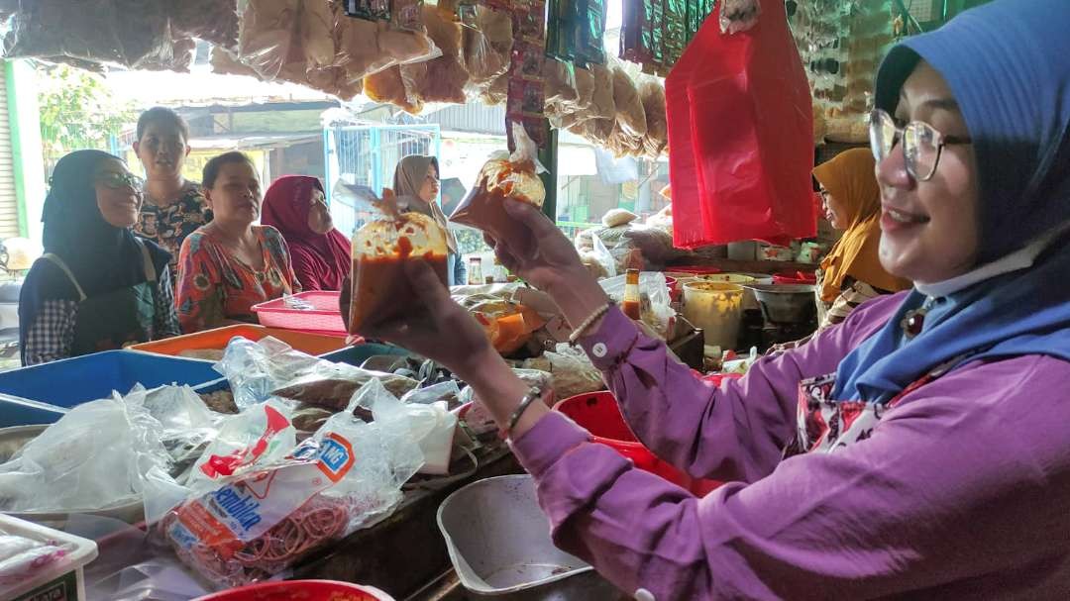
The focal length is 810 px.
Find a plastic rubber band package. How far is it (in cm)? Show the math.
Pixel: (294, 492)
Endpoints: (178, 554), (410, 430)
Apparent size = √((410 − 178)² + (554 − 430)²) = 263 px
True size ≈ 31.1 cm
Distance = focal length × true size ÷ apparent size = 810 × 31.1 ÷ 263 = 95.8 cm
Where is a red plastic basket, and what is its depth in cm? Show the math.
Pixel: (301, 592)
Endpoints: (196, 599), (388, 595)
Apparent size = √((388 − 196)² + (599 − 595)²) = 192 px
True size ≈ 19.8 cm
Distance = focal length × true size ÷ apparent size = 810 × 19.8 ÷ 192 = 83.5 cm
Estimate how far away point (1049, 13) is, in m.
0.677
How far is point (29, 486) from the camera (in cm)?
98.0
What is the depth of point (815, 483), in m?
0.661
